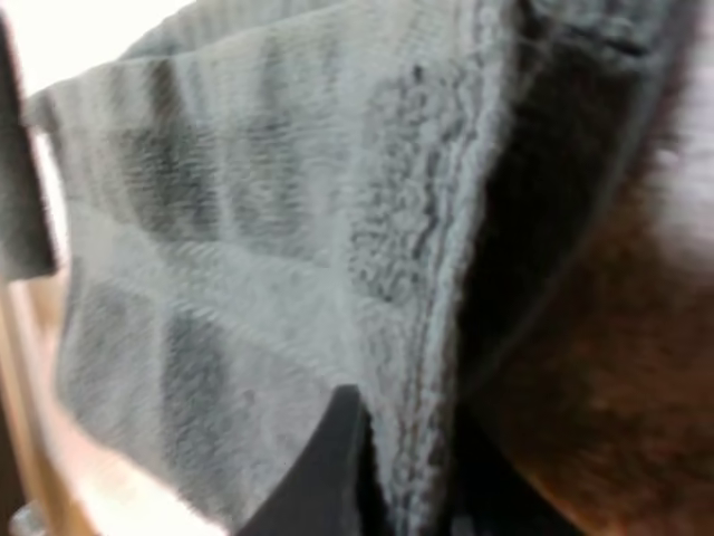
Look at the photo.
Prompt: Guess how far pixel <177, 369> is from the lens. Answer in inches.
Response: About 7.6 in

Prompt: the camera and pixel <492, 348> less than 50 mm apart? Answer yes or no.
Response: No

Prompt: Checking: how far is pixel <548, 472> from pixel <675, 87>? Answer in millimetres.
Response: About 65 mm

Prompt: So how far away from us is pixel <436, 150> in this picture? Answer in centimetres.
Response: About 9.8 cm

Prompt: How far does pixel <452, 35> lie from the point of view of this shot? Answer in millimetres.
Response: About 95 mm

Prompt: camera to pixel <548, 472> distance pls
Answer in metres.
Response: About 0.116 m

